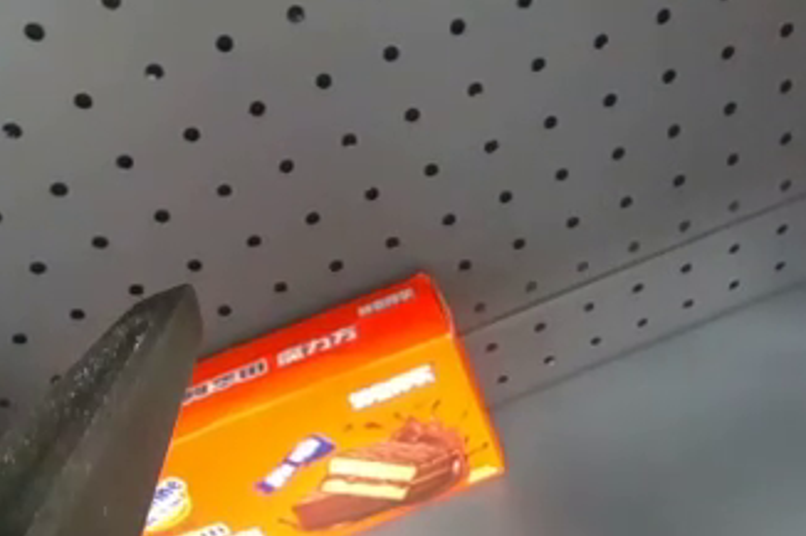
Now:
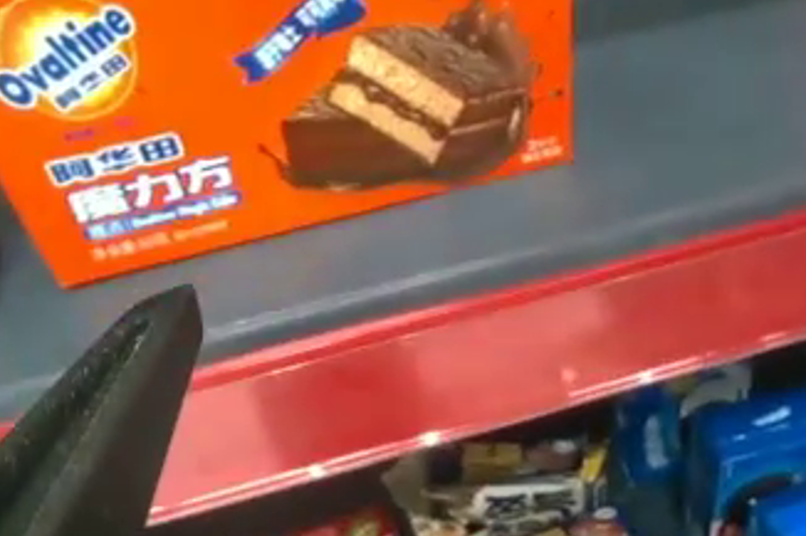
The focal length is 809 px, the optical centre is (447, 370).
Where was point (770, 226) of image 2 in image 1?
out of view
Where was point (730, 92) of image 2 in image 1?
out of view
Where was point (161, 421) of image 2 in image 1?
on the gripper
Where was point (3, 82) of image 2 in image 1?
out of view
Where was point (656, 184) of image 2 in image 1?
out of view
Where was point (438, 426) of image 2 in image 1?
out of view
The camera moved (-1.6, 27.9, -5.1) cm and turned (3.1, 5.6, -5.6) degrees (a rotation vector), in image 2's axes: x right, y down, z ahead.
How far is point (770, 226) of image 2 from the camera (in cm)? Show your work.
Match in image 1: out of view, so can't triangulate
Depth by eye ≈ 24.1 cm
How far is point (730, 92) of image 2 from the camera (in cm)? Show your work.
Match in image 1: out of view, so can't triangulate
Depth by eye ≈ 29.8 cm
